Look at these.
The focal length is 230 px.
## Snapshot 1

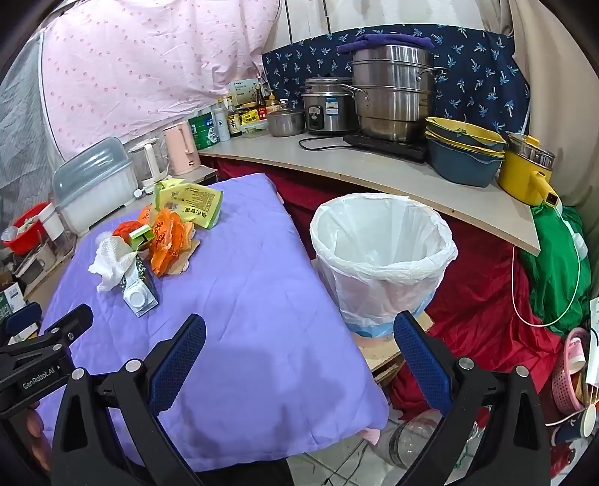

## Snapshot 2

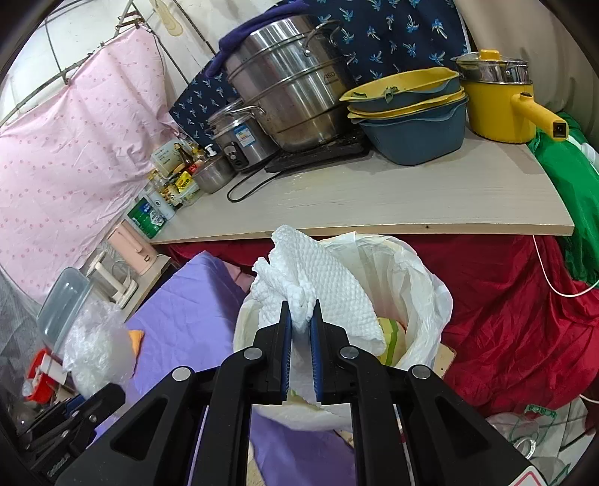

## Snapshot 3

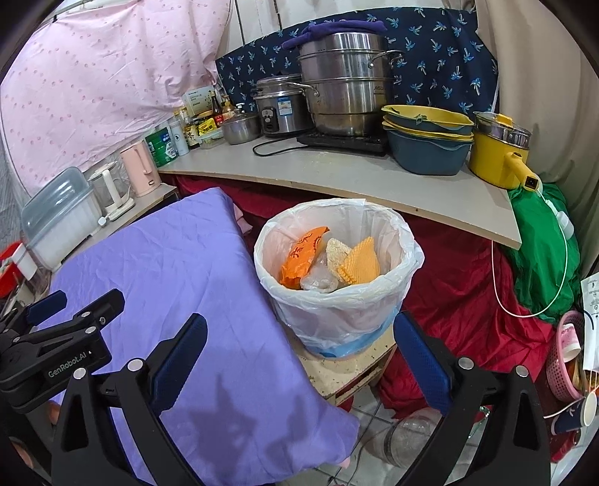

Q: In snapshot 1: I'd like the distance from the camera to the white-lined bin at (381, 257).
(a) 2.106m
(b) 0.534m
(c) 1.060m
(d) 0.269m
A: b
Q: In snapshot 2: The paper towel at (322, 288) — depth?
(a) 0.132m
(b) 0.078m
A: a
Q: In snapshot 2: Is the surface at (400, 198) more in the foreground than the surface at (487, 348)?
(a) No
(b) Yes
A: b
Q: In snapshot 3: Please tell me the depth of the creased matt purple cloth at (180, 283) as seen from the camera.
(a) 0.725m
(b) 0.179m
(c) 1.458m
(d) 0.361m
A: d
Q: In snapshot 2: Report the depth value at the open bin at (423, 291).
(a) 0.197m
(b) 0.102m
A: a
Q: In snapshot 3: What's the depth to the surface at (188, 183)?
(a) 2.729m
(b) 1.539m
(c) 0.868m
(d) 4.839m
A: c
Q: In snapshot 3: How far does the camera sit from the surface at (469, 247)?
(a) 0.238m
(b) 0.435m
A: b
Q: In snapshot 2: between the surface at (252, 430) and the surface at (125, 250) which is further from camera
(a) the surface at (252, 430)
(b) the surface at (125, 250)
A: b
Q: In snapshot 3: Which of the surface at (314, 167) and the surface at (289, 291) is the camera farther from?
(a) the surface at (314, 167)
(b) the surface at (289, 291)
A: a
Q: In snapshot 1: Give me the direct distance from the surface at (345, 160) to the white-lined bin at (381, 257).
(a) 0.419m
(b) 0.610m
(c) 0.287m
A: c
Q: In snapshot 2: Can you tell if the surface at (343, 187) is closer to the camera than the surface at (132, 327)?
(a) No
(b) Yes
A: b
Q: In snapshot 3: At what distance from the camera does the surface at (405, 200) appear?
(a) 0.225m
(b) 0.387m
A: b
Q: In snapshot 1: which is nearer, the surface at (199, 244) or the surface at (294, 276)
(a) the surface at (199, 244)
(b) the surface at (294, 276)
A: b
